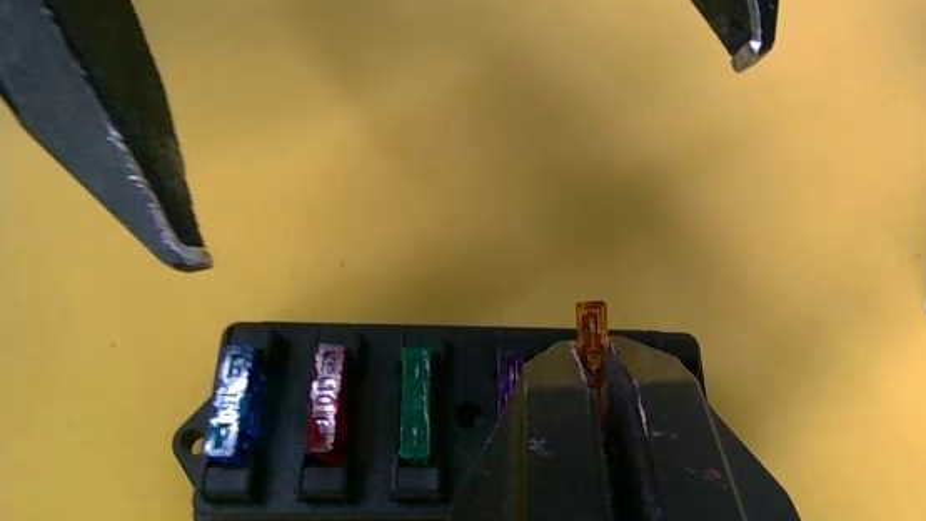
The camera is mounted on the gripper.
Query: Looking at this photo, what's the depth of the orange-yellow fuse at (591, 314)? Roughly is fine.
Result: 11 cm
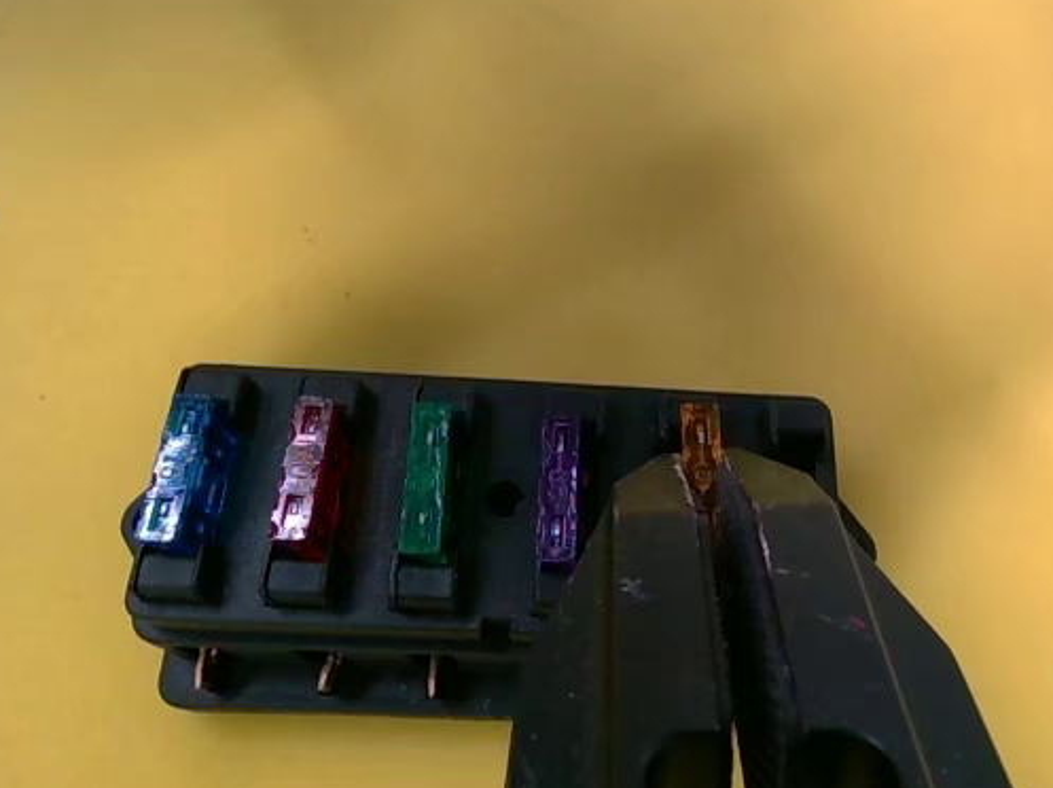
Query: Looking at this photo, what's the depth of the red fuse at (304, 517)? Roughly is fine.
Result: 10 cm
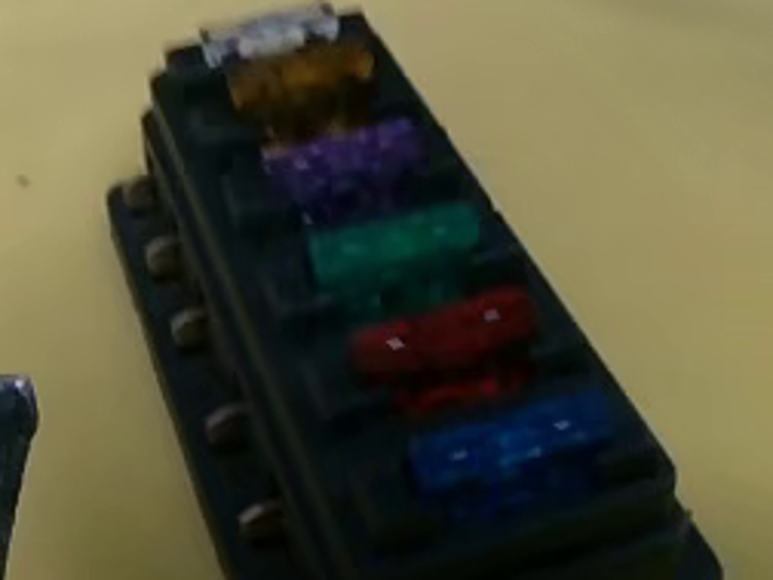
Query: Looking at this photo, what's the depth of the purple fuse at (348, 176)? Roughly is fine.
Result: 15 cm
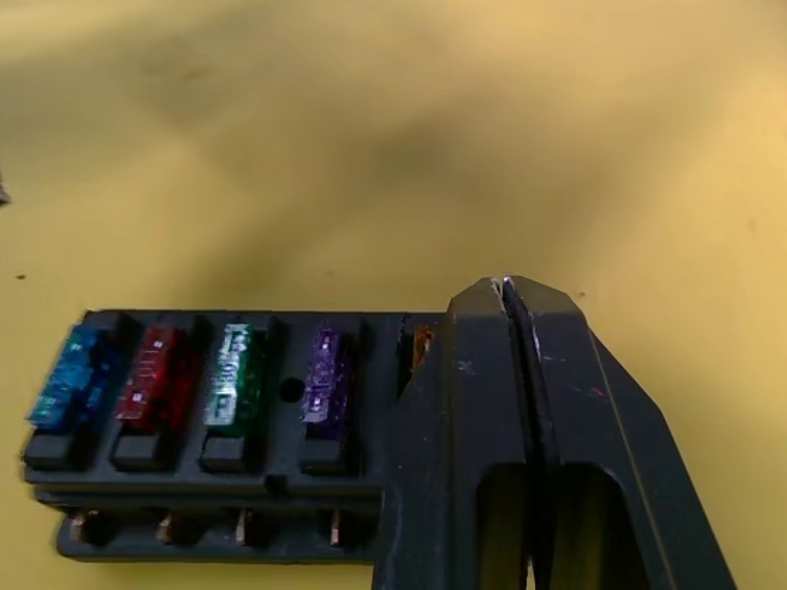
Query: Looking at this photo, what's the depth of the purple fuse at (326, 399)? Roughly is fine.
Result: 9 cm
